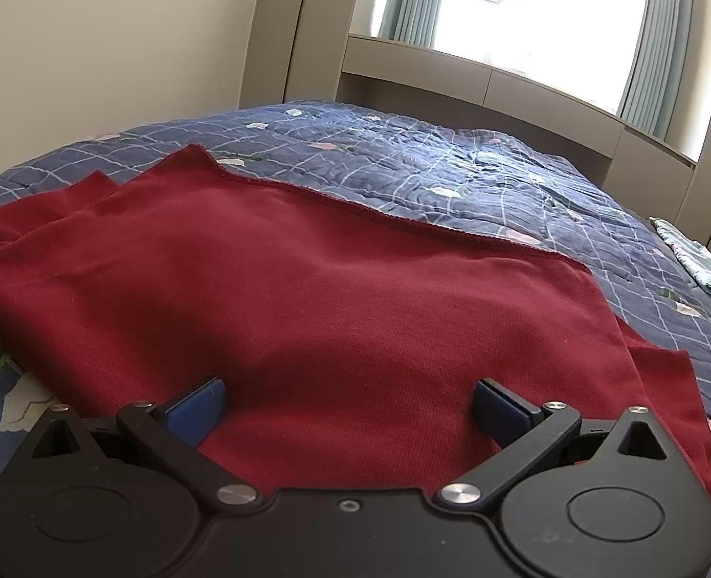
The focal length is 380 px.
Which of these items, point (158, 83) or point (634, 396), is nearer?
point (634, 396)

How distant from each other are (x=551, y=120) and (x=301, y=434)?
5.965ft

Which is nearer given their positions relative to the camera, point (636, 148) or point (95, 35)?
point (95, 35)

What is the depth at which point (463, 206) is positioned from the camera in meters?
0.44

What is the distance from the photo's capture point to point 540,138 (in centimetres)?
162.5

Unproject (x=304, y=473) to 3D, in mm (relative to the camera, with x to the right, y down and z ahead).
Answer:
(-17, 63, 120)

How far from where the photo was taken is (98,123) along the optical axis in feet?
3.54

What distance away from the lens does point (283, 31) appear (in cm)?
161.7

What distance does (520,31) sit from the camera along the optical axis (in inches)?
68.50

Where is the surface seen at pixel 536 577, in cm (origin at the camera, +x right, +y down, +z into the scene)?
(2.4, 3.8, 3.6)

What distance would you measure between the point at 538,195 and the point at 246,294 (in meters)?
0.57

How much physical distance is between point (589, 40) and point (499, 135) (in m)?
1.44

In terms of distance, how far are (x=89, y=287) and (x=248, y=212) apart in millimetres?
138

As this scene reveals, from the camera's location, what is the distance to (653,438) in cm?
6.5

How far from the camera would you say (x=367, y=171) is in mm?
514

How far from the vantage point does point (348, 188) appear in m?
0.45

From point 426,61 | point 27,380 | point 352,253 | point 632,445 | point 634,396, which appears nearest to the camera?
point 632,445
